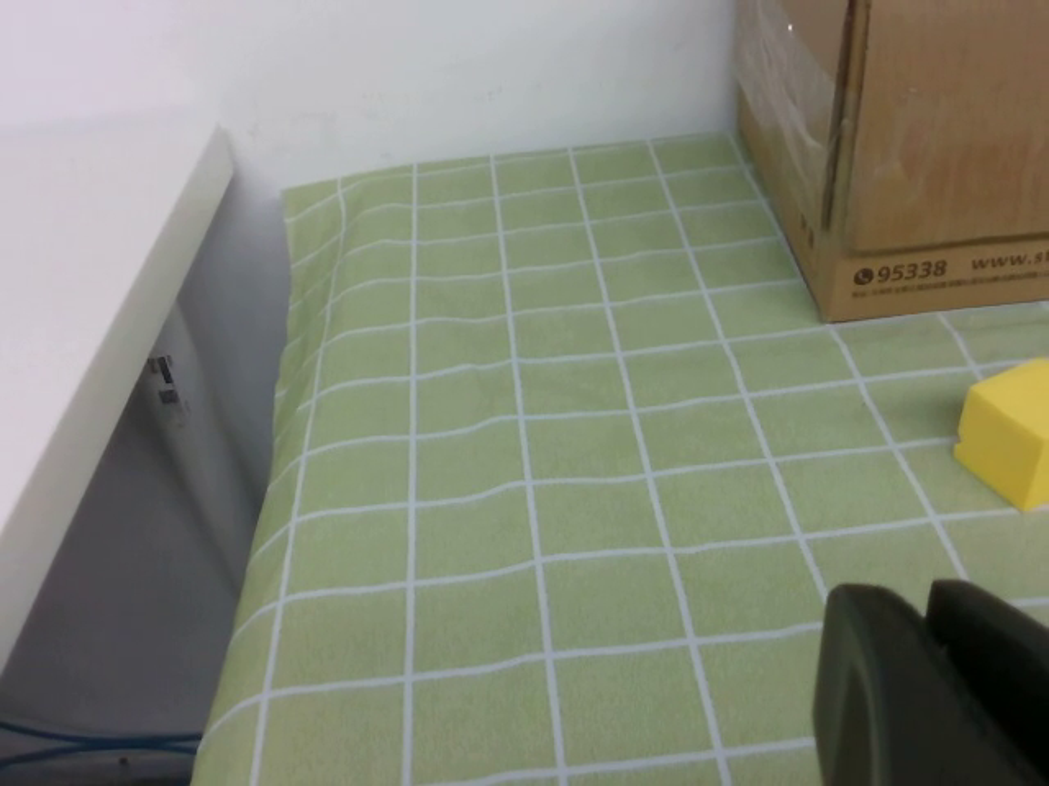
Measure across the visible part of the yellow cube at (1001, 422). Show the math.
Physical span ≈ 4.6 cm
Edges: (1001, 372), (1001, 495)
Span in the image = 495 − 372 = 123 px
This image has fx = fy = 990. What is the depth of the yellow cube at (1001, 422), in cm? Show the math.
Depth = focal length × physical span ÷ span in the image = 990 × 4.6 ÷ 123 = 37.0 cm
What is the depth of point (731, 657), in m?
0.331
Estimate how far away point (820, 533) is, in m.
0.369
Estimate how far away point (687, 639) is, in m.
0.338
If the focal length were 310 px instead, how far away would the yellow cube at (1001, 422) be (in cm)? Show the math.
Depth = focal length × physical span ÷ span in the image = 310 × 4.6 ÷ 123 = 11.6 cm
